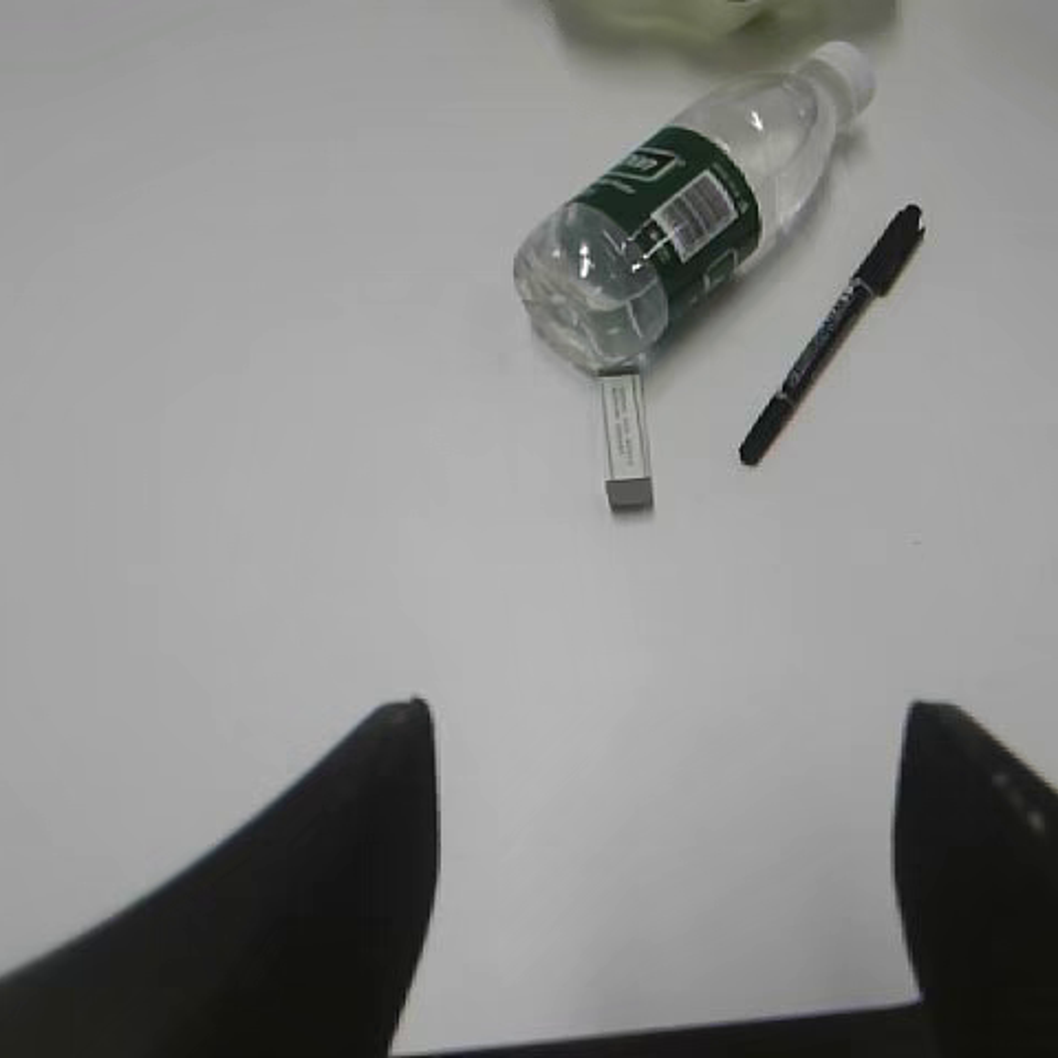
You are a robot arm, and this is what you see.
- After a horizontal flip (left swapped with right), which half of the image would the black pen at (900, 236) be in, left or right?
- left
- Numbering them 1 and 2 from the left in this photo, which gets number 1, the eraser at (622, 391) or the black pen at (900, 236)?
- the eraser
